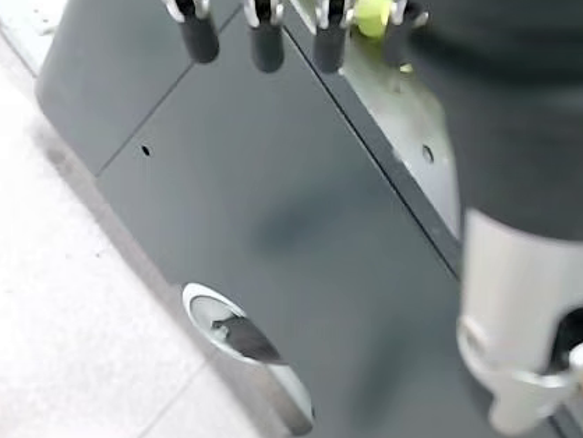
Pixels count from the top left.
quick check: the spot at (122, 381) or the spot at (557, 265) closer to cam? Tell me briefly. The spot at (557, 265), it seems.
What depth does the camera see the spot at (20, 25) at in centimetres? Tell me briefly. The camera is 54.5 cm from the spot at (20, 25).
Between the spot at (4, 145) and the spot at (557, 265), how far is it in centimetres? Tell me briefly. About 61.2 cm, straight-line.
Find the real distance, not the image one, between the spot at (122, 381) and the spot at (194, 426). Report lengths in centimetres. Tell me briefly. About 10.8 cm.
